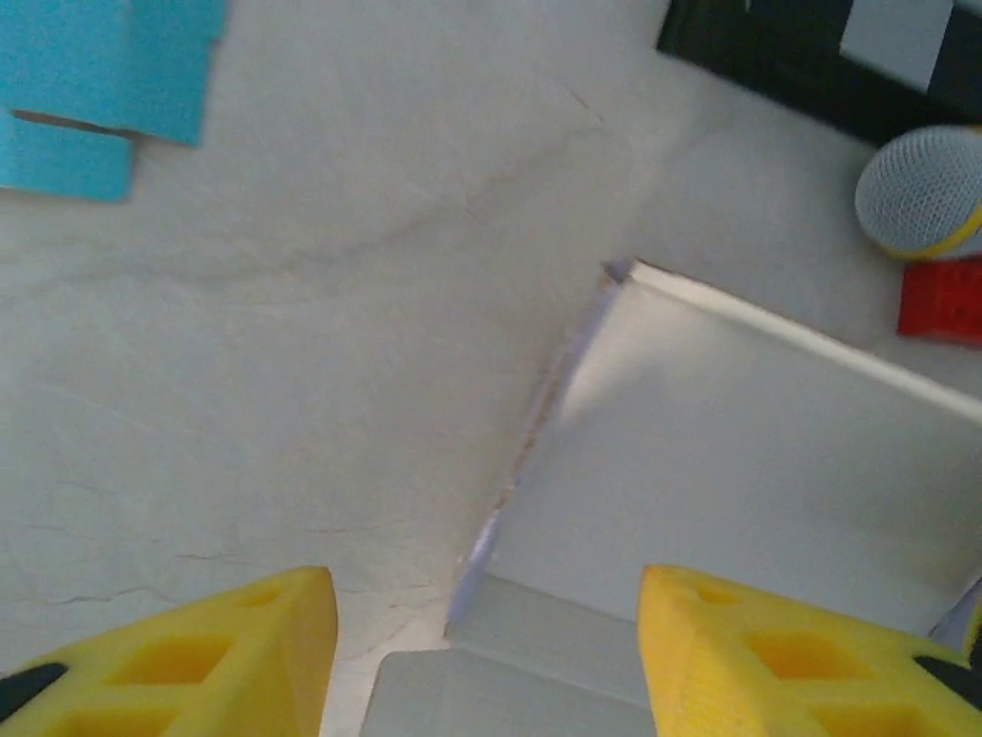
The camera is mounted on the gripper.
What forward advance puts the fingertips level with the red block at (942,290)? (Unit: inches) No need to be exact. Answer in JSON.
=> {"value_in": 7}
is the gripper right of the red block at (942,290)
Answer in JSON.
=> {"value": false}
